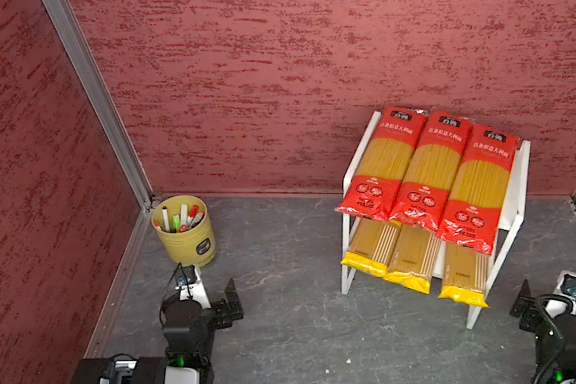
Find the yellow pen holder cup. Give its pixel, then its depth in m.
(183, 225), 1.028 m
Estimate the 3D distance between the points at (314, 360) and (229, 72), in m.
0.639
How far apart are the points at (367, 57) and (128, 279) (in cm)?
74.4
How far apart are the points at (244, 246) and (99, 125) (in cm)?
43.1
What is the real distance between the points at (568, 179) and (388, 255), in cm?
64.8
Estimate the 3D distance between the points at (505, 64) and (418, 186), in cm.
41.2
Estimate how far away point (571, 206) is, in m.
1.252
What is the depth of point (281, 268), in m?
1.089
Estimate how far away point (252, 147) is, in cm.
114.3
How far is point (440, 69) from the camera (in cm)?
97.1
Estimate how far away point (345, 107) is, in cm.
104.5
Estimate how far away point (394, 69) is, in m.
0.969
